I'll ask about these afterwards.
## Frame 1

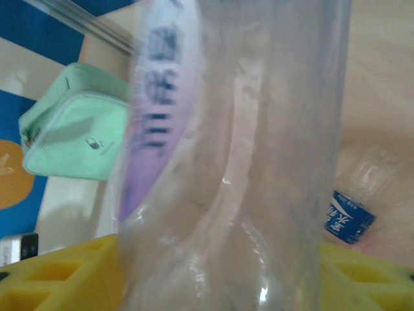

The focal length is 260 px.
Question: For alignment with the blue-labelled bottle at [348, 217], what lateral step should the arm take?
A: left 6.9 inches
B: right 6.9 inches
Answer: B

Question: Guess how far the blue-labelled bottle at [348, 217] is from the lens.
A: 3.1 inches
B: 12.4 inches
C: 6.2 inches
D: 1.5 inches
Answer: B

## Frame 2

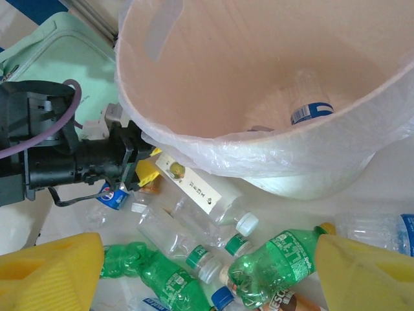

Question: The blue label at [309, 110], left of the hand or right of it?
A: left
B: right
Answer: B

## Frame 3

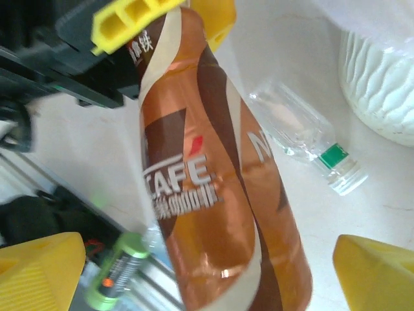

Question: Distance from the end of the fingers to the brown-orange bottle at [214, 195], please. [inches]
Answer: 0.8 inches

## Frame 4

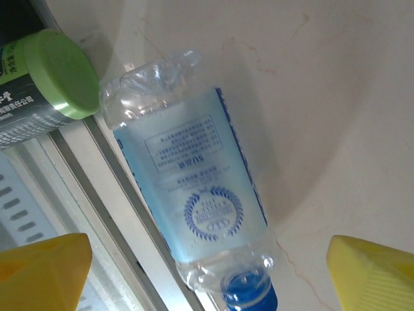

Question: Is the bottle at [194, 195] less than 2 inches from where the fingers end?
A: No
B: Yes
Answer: B

